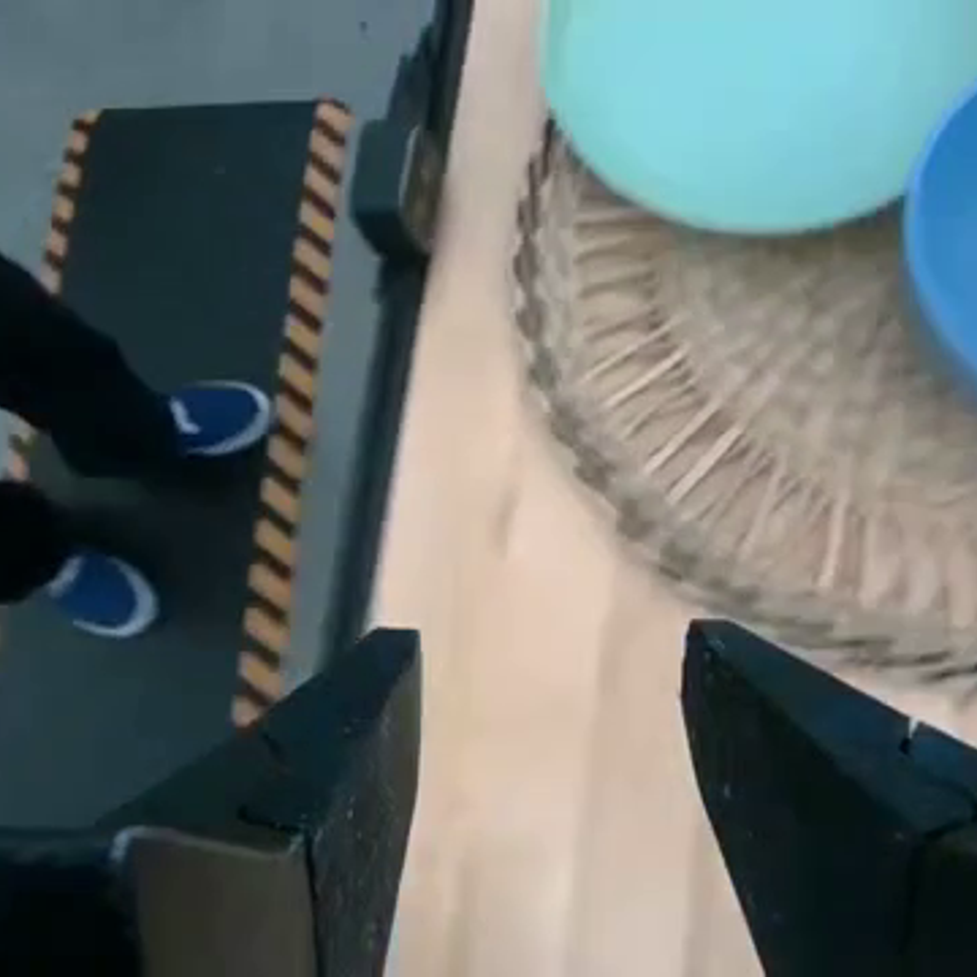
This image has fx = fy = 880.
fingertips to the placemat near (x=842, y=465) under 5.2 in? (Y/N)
N

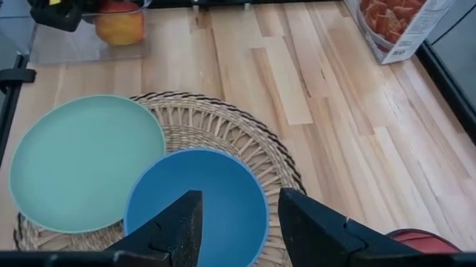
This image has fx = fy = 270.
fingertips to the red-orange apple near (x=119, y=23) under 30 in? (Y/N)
Y

